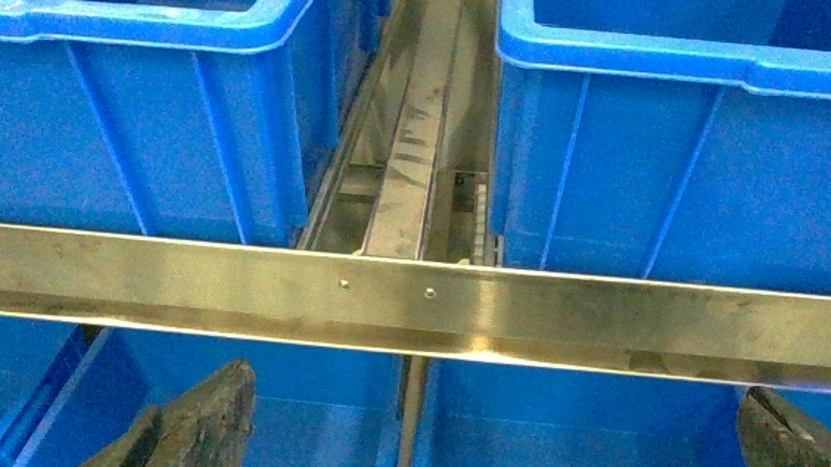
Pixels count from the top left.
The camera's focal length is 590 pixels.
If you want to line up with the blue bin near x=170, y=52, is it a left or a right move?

left

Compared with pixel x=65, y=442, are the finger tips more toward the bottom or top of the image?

top

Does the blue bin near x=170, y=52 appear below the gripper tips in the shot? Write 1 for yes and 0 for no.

0

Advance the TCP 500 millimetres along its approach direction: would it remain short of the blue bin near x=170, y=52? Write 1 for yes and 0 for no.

0

